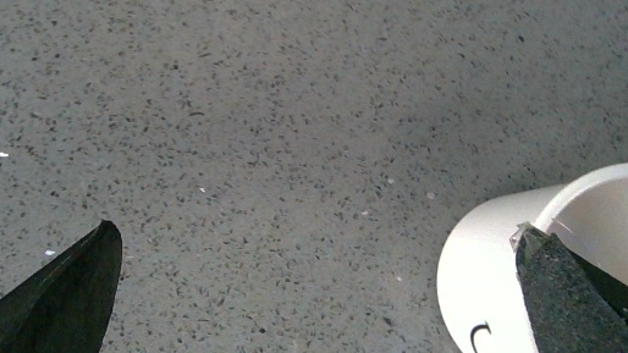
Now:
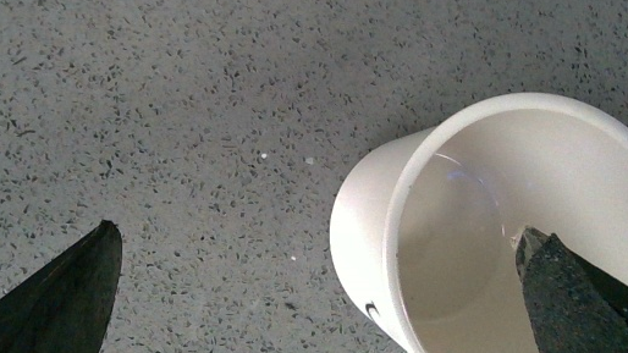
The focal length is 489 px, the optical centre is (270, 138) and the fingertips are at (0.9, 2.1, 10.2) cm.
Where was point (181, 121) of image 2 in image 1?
[323, 134]
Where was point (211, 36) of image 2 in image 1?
[366, 69]
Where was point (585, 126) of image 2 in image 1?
out of view
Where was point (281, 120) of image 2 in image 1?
[412, 154]
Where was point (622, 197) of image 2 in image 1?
out of view
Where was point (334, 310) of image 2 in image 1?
[427, 337]
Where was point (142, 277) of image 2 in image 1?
[263, 261]
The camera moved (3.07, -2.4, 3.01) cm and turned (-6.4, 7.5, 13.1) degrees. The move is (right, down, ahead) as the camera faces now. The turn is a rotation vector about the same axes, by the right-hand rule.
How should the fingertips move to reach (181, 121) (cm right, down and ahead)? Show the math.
In image 1: (323, 134)
Lens distortion: small
Without the rotation = (323, 134) rotated by (6.4, -7.5, -13.1) degrees = (251, 75)
Shift in x = 251 - 181 = 70 px
Pixels from centre = 251 - 270 = -19 px
Depth = (focal length * move right - pixels from centre * move ahead) / shift = (489 * 3.07 - (-19) * 3.01) / 70 = (1501.23 - (-57.19)) / 70 = 1558.42 / 70 = 22.3 cm
Right of the camera = (x - centre x) * depth / focal length = (181 - 270) * 22.3 / 489 = -4.1 cm
Down from the camera = (y - centre y) * depth / focal length = (121 - 138) * 22.3 / 489 = -0.8 cm
From the fingertips = (right, down, depth) - fingertips = (-4.1, -0.8, 22.3) - (0.9, 2.1, 10.2) = (-5.0, -2.9, 12.1) cm
Is that point where the fingertips would close? no
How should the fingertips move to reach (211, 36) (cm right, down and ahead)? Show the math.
In image 1: (366, 69)
Lens distortion: small
Without the rotation = (366, 69) rotated by (6.4, -7.5, -13.1) degrees = (278, 1)
Shift in x = 278 - 211 = 67 px
Pixels from centre = 278 - 270 = 8 px
Depth = (focal length * move right - pixels from centre * move ahead) / shift = (489 * 3.07 - 8 * 3.01) / 67 = (1501.23 - 24.08) / 67 = 1477.15 / 67 = 22.0 cm
Right of the camera = (x - centre x) * depth / focal length = (211 - 270) * 22.0 / 489 = -2.7 cm
Down from the camera = (y - centre y) * depth / focal length = (36 - 138) * 22.0 / 489 = -4.6 cm
From the fingertips = (right, down, depth) - fingertips = (-2.7, -4.6, 22.0) - (0.9, 2.1, 10.2) = (-3.6, -6.7, 11.8) cm
Is that point where the fingertips would close? no
